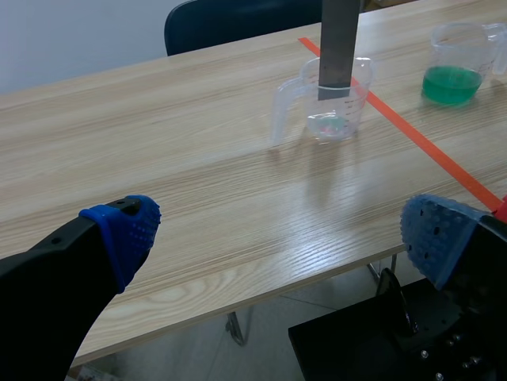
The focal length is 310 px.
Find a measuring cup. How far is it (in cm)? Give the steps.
Location: (467, 48)
Endpoints: (464, 23), (464, 101)
Size in the image = 101 - 23 = 78 px
Real size: about 11.3 cm
Distance = focal length * real size / size in the image = 310 * 11.3 / 78 = 44.9 cm
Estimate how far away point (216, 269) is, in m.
0.313
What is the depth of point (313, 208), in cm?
35.4
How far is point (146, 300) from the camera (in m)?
0.297
